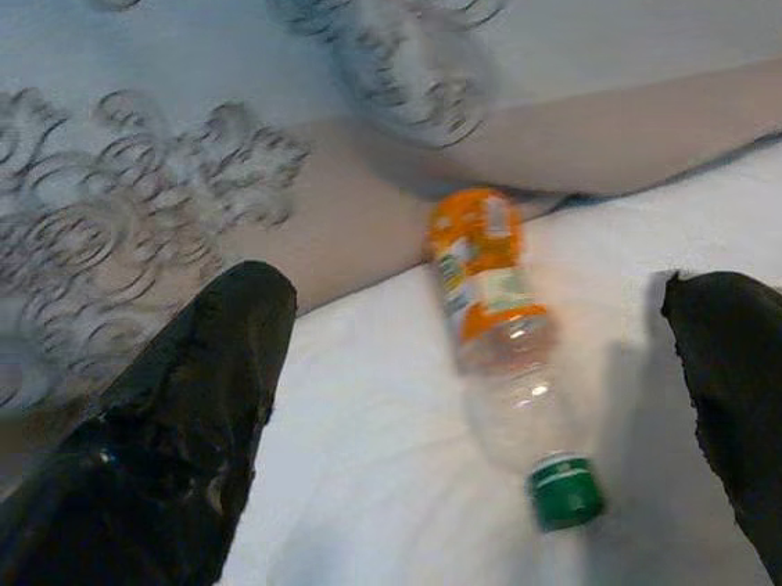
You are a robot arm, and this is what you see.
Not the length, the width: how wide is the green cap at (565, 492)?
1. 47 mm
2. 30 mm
2
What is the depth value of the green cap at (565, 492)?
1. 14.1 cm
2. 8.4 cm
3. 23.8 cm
3
